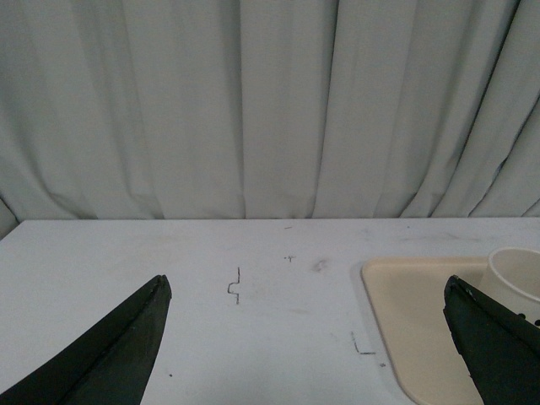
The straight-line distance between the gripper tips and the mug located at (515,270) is 16.1 inches.
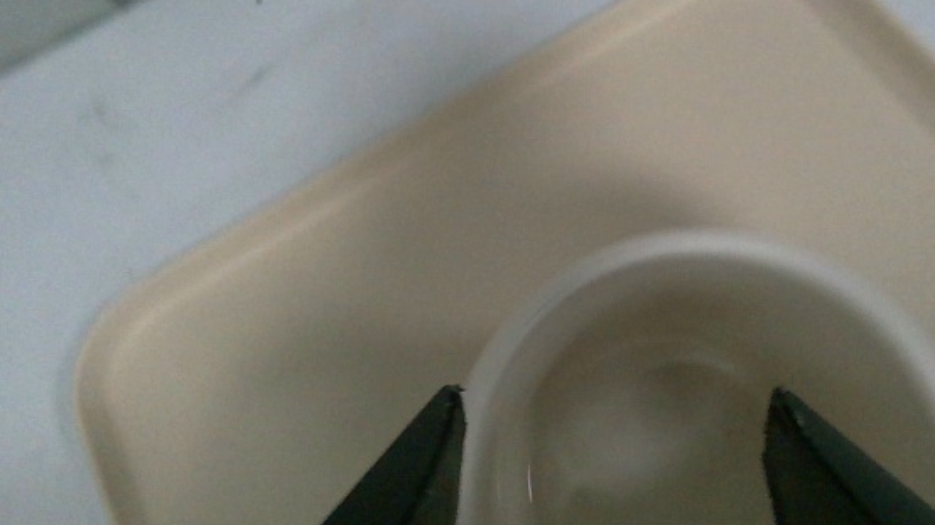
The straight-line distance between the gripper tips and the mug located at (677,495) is 4.0 inches.
